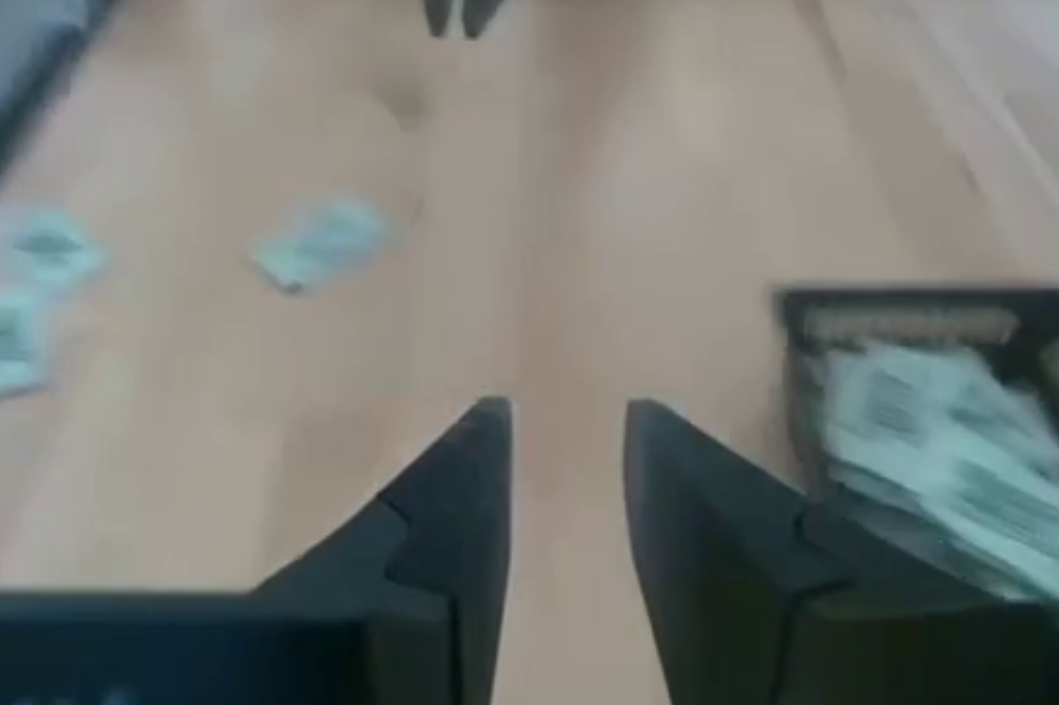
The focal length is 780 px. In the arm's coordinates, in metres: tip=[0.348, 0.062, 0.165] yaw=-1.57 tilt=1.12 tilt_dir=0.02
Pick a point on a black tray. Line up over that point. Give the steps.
Black tray: pixel (1021, 325)
Spot straight below the gripper: below the image
Gap right in the image ≈ 0.181 m
Gap up in the image ≈ 0.138 m
Image right, in the arm's axes = (cos(yaw), sin(yaw)) = (cos(-1.57), sin(-1.57)) = (0.001, -1.000)
Image up, in the arm's axes = (-sin(yaw), cos(yaw)) = (1.000, 0.001)
Move = gap right × image right + gap up × image up = 0.181 × (0.001, -1.000) + 0.138 × (1.000, 0.001) = (0.138, -0.181) m
New position = tip + move = (0.348, 0.062) + (0.138, -0.181) = (0.486, -0.119) m
Length of the move = √(0.138² + (-0.181)²) = 0.228 m
Lined up before moving (within 0.02 m)? 0.228 ≥ 0.02, so no
